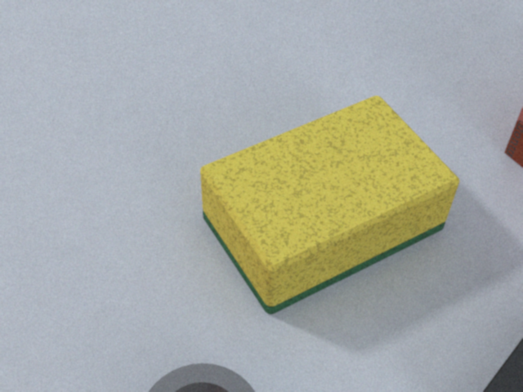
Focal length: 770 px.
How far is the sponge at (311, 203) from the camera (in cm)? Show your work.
True size: about 10.8 cm
Endpoints: (223, 247), (427, 146)
Size in pixels = sqrt((427 - 223)^2 + (247 - 146)^2) = 228 px
Depth = focal length * true size / size in pixels = 770 * 10.8 / 228 = 36.5 cm
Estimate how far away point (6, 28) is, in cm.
46.9
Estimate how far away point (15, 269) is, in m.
0.359
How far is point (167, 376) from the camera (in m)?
0.306
